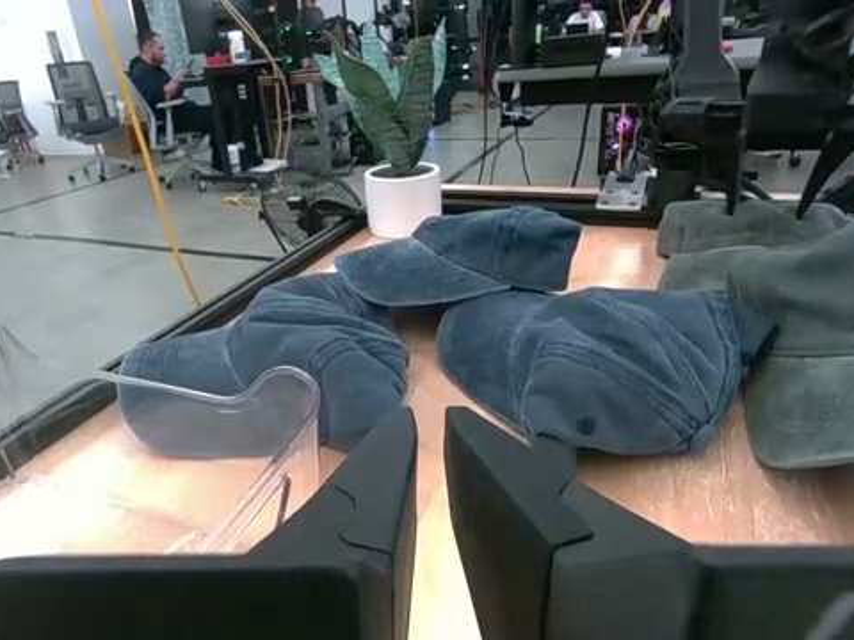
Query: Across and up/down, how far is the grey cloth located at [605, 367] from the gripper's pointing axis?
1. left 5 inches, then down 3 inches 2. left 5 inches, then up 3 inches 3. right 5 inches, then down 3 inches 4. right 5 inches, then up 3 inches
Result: 3
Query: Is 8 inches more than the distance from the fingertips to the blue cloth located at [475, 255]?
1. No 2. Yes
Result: 1
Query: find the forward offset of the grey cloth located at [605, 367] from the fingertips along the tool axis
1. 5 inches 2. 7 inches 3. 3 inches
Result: 2
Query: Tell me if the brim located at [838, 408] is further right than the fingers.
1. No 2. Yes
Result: 2
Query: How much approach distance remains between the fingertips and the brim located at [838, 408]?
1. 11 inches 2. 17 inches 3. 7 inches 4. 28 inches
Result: 3
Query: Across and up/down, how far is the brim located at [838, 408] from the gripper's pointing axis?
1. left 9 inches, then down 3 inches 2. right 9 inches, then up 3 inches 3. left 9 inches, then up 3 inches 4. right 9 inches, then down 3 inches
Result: 4
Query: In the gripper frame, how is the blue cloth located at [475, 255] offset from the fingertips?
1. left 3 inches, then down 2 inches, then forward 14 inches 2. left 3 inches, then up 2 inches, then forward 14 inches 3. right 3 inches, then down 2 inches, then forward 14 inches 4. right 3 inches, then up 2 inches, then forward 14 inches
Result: 3
